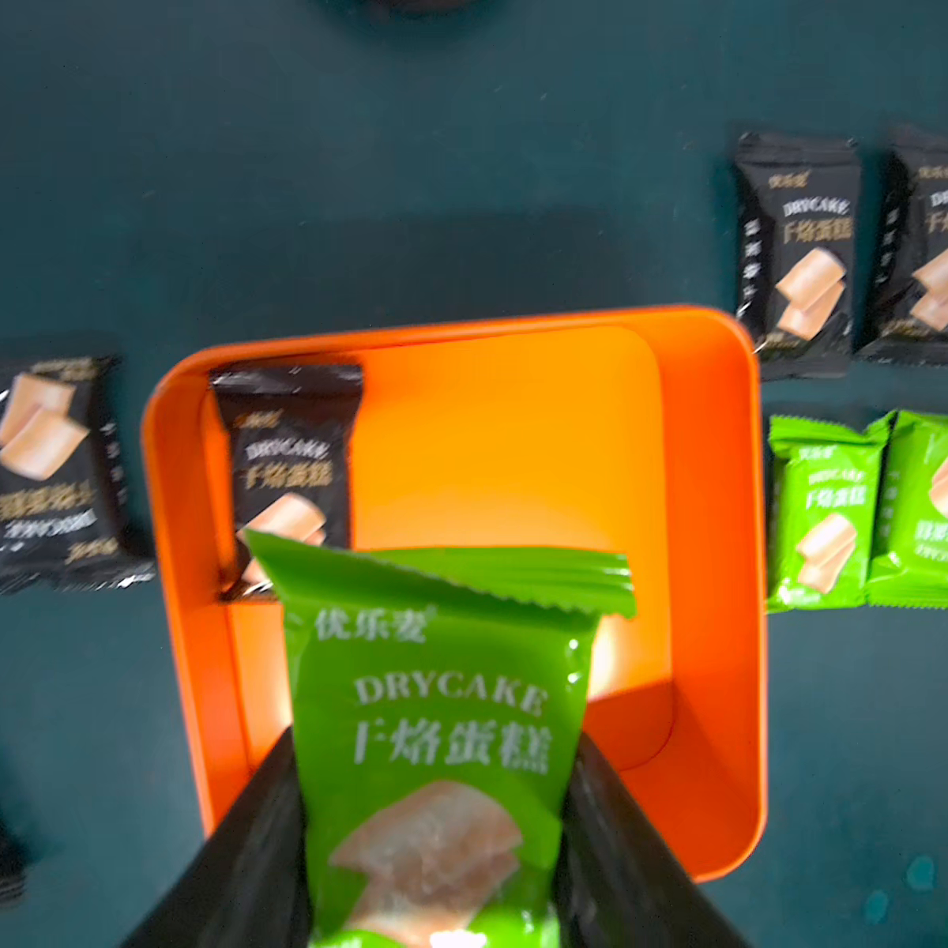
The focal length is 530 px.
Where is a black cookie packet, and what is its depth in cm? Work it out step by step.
Pixel: (43, 432)
Edge pixels: (32, 361), (74, 588)
Span in the image = √((74 − 32)² + (588 − 361)²) = 231 px
Actual span ≈ 7.4 cm
Distance = focal length × actual span ÷ span in the image = 530 × 7.4 ÷ 231 = 17.0 cm
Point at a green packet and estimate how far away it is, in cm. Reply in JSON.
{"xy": [943, 452], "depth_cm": 22.0}
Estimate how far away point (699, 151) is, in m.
0.208
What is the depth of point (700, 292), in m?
0.214
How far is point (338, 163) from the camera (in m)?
0.192
